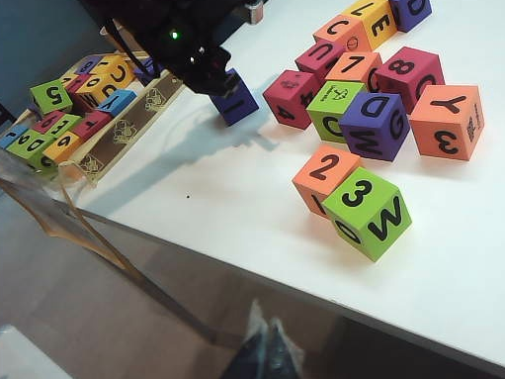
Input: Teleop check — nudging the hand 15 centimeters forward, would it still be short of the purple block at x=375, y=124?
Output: yes
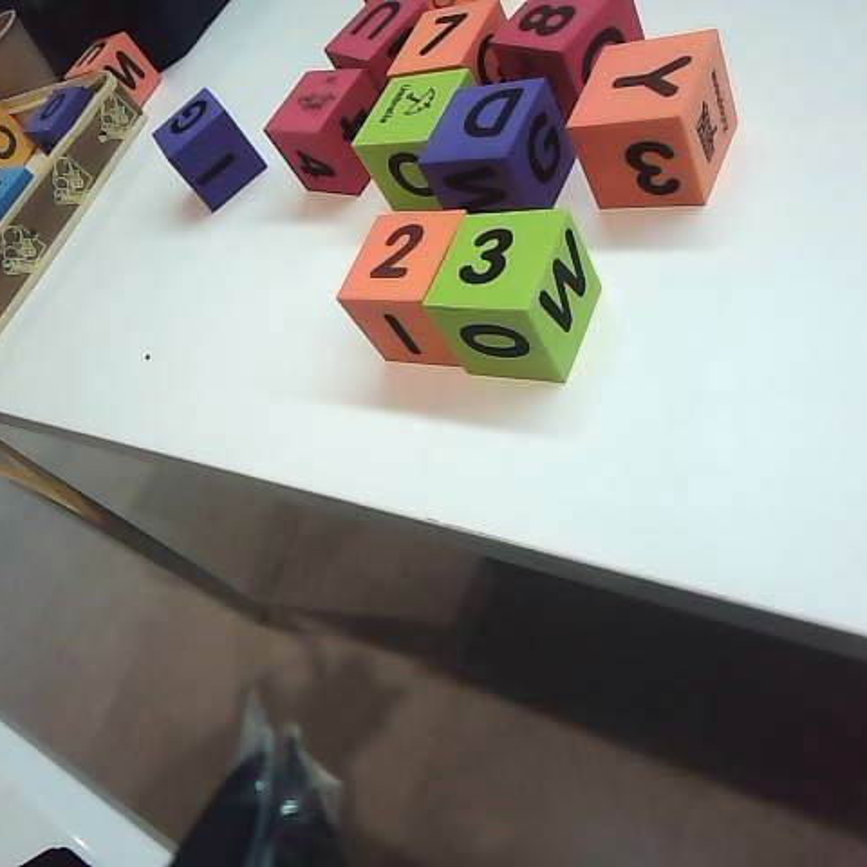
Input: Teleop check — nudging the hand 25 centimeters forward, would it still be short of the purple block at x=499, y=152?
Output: yes
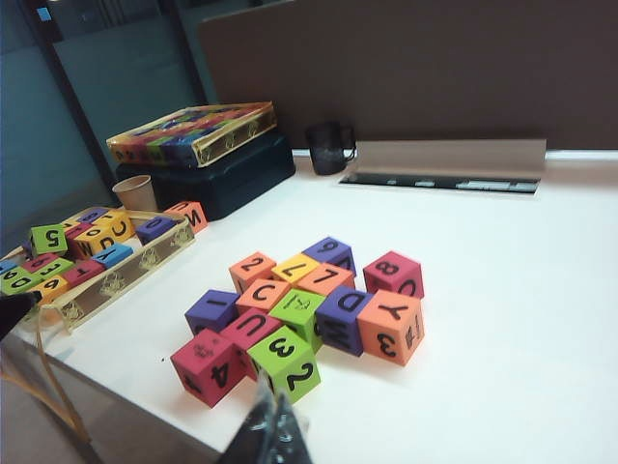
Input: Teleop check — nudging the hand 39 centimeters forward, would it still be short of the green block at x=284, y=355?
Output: no
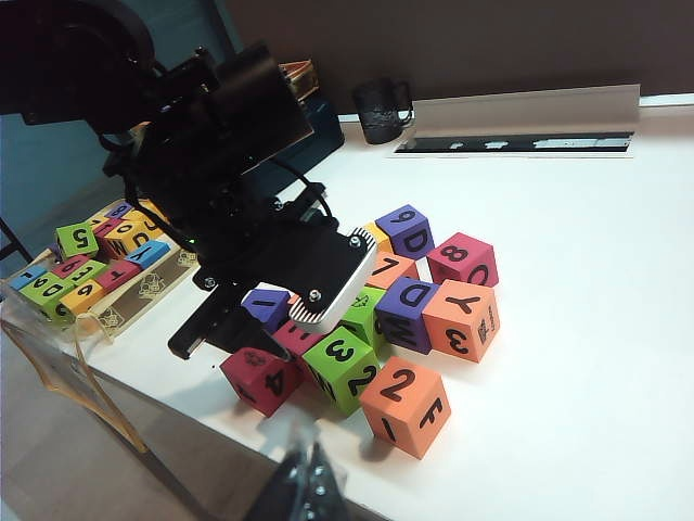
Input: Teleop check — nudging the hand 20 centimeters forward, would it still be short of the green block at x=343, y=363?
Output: yes
